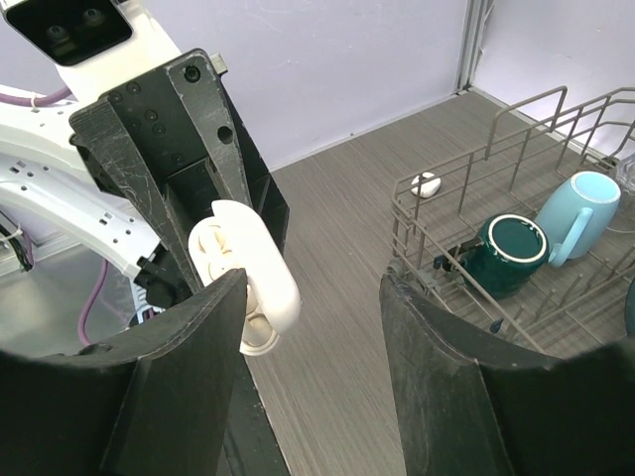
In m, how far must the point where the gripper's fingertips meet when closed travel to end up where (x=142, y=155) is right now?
0.111

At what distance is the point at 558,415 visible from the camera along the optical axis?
1.78 inches

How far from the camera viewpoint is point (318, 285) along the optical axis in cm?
59.9

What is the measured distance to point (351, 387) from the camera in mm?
493

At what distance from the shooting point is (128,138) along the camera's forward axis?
186 millimetres

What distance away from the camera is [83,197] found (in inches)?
17.86

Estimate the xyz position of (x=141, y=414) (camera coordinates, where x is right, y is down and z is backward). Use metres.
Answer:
(-0.029, 0.029, -0.063)

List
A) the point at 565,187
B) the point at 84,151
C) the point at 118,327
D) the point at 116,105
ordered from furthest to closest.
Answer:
the point at 118,327 → the point at 565,187 → the point at 84,151 → the point at 116,105

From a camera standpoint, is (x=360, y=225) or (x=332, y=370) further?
(x=360, y=225)

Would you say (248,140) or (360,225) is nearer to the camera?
(248,140)

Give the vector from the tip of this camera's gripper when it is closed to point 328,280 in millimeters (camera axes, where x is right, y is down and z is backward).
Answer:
(18, 48, -454)

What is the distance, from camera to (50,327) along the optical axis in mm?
605

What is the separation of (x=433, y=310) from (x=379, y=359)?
43.5 cm

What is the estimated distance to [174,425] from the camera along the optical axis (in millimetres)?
77

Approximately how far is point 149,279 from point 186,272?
1.104 ft

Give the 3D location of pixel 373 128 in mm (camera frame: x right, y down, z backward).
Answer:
(119, -238, -846)

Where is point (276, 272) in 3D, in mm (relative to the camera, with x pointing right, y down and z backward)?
(-17, 14, -157)

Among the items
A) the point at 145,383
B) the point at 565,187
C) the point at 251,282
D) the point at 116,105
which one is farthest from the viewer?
the point at 565,187

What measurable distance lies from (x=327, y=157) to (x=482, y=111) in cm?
35.8

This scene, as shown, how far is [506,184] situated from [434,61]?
1.216 ft

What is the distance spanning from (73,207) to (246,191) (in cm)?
36.1

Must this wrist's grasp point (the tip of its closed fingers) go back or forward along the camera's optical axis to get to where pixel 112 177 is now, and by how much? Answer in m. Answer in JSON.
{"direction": "forward", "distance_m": 0.037}

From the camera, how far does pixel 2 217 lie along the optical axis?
658 millimetres

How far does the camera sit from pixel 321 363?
1.700ft

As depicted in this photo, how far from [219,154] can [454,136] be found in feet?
2.330

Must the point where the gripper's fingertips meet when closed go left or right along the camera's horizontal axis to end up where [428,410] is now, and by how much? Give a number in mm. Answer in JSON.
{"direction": "right", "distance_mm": 27}

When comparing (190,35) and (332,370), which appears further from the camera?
(190,35)
